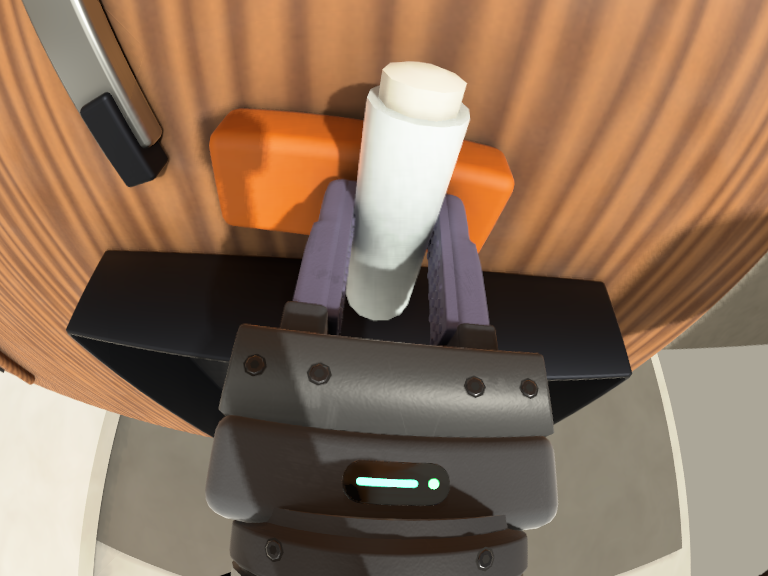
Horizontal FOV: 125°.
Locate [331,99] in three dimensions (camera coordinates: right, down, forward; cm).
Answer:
(-2.1, -7.5, 12.5)

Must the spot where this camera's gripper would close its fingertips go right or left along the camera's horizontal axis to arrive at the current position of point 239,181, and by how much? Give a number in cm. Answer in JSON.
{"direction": "left", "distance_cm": 6.0}

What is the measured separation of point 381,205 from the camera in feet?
0.326

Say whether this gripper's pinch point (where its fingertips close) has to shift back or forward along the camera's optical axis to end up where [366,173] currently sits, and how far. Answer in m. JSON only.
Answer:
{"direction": "back", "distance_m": 0.031}

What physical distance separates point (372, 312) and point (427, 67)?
0.313 ft

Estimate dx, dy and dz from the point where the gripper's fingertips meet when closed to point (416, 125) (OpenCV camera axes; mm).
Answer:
(4, -7, -50)

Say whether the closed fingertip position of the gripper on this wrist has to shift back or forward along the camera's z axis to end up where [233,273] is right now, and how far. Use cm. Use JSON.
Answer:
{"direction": "forward", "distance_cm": 6.9}

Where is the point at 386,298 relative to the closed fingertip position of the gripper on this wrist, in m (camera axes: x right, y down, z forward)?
(-0.003, 0.035, 0.009)

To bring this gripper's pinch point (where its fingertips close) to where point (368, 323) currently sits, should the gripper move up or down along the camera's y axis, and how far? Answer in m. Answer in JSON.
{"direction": "down", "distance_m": 0.049}

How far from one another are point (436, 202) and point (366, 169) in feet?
0.074

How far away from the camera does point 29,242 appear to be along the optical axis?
195mm

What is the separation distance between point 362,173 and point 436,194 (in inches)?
0.87

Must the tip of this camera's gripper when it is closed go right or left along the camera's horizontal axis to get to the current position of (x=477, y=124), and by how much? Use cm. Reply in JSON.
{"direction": "right", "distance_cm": 3.5}

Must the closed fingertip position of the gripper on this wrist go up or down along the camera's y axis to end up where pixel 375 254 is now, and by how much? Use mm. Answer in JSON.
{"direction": "down", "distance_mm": 20}

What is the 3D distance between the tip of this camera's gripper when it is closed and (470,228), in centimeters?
3.7

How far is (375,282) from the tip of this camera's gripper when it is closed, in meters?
0.030

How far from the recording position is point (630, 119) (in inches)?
4.59

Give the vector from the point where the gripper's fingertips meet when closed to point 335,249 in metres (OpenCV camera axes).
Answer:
(-0.017, 0.020, -0.029)

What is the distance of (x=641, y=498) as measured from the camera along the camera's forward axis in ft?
3.620

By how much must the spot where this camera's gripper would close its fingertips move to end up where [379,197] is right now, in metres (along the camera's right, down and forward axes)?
(-0.005, 0.005, -0.029)
